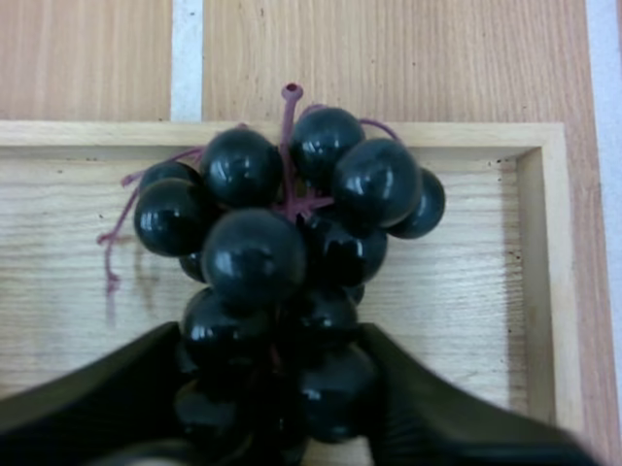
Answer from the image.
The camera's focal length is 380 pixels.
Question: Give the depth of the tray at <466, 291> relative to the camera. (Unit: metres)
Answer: ~0.131 metres

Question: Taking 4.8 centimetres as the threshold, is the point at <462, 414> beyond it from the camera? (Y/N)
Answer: Y

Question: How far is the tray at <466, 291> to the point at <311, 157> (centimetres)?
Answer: ~7.5 centimetres

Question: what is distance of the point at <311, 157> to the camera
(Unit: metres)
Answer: ~0.098 metres

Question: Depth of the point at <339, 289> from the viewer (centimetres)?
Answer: ~10.1 centimetres

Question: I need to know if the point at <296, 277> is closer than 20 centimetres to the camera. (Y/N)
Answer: Y

